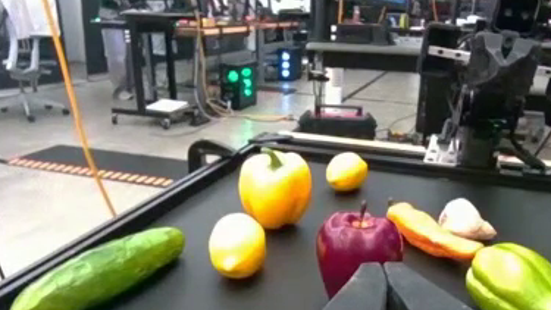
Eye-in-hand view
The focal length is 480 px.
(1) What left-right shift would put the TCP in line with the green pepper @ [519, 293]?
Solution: Right 0.13 metres
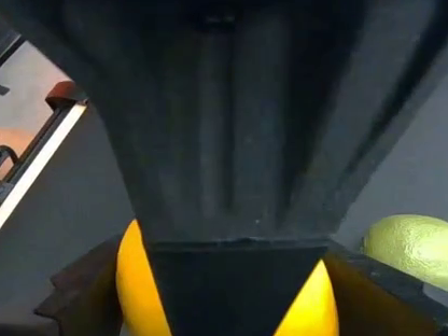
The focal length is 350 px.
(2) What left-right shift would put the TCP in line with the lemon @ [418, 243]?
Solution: Right 0.11 metres
